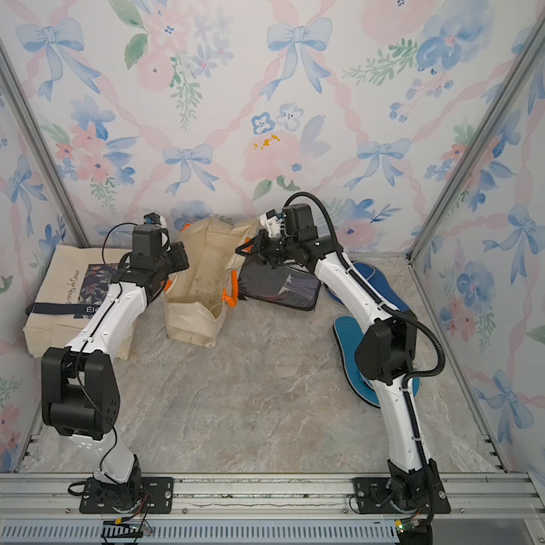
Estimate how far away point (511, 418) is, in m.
0.84
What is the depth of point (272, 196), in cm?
108.0
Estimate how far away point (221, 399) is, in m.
0.90
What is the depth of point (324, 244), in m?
0.72
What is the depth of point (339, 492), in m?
0.77
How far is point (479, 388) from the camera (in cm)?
94.7
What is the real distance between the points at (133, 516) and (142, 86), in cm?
99.0
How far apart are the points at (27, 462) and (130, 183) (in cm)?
79.6
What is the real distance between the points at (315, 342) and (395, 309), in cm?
41.7
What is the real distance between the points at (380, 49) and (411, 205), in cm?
49.5
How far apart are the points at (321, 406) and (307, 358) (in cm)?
14.1
